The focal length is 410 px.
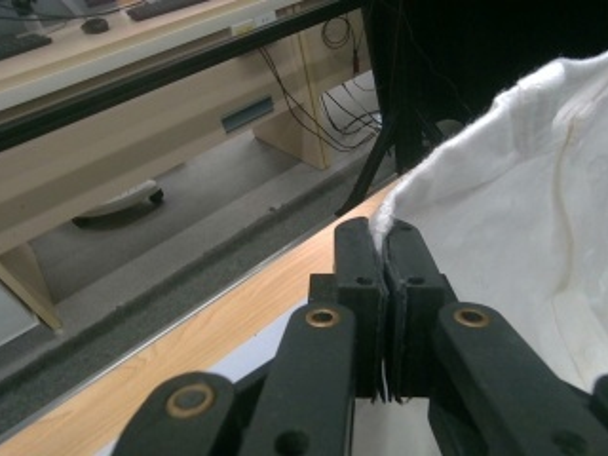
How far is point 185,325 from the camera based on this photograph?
0.490m

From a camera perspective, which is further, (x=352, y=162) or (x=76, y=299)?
(x=352, y=162)

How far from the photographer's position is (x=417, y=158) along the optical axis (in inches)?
61.80

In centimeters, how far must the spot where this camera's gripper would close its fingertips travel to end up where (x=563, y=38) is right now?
103.7

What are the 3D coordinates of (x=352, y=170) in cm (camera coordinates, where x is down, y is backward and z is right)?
(-24.7, -174.6, 20.9)

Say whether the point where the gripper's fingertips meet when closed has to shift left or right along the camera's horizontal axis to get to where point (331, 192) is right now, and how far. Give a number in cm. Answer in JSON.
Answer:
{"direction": "right", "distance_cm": 9.5}

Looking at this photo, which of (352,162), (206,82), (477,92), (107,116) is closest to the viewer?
(477,92)

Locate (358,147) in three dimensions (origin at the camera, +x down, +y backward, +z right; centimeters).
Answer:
(-36.8, -186.4, 24.9)

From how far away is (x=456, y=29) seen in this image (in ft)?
3.434

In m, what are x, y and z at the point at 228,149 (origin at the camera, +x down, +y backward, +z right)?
(-0.399, -2.104, -0.375)

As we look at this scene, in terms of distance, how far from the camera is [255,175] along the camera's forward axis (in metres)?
1.864

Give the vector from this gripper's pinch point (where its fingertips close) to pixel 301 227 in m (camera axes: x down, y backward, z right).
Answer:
(-0.010, -1.413, -0.026)

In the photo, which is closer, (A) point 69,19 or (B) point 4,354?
(B) point 4,354

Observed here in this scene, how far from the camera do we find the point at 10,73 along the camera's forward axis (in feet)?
3.544

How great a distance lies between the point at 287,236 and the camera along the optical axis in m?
1.505

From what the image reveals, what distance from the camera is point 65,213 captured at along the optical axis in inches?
50.31

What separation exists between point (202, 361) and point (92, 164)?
1.018m

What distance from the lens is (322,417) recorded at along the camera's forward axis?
0.170 ft

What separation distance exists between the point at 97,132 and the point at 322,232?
951 mm

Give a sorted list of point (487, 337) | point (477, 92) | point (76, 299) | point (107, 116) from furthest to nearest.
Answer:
point (76, 299) → point (107, 116) → point (477, 92) → point (487, 337)

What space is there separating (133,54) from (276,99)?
52.0 centimetres

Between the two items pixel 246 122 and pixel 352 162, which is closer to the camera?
pixel 246 122

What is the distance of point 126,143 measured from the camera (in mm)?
1287

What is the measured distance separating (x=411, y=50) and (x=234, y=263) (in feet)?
2.942

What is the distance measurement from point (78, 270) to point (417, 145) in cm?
136.4

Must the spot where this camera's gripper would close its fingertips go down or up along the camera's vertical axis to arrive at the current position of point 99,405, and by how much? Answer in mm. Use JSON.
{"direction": "down", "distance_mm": 175}

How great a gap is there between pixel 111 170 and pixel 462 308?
1.387 m
